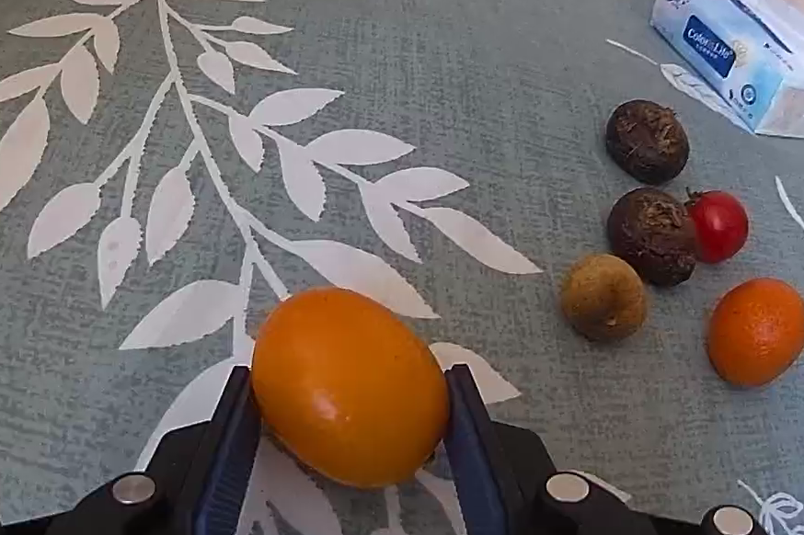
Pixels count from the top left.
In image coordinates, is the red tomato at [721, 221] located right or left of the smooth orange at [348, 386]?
right

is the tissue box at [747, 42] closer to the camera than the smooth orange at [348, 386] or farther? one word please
farther

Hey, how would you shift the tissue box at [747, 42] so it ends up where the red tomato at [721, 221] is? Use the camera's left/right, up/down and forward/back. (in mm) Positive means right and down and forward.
-100, 114, -85

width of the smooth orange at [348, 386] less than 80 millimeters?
yes

